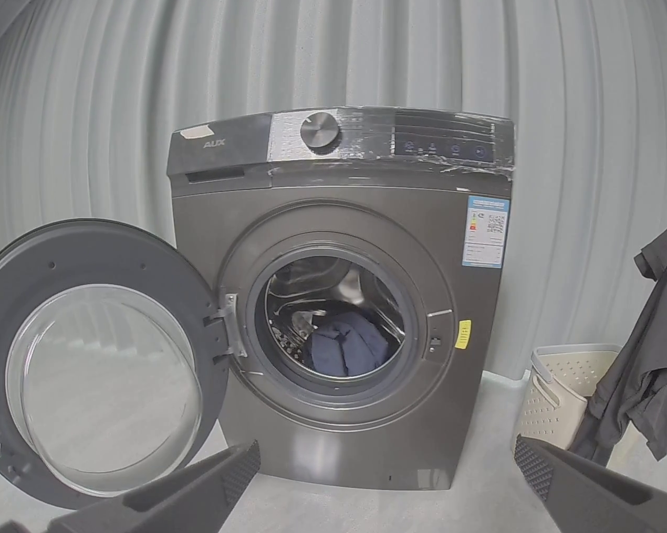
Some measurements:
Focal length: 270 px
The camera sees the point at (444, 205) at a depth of 39 cm.
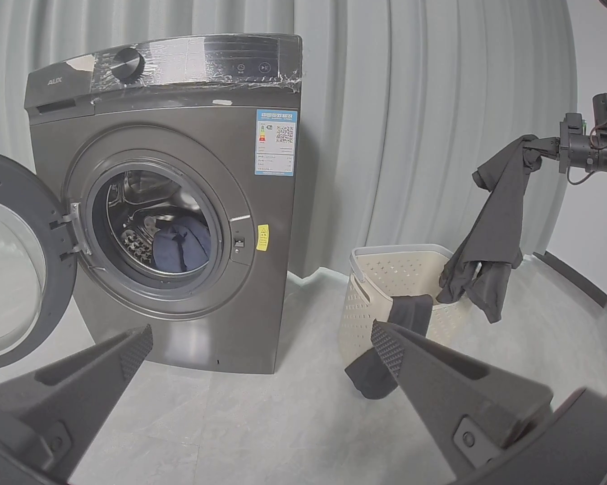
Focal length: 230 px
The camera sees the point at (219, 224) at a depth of 43 cm.
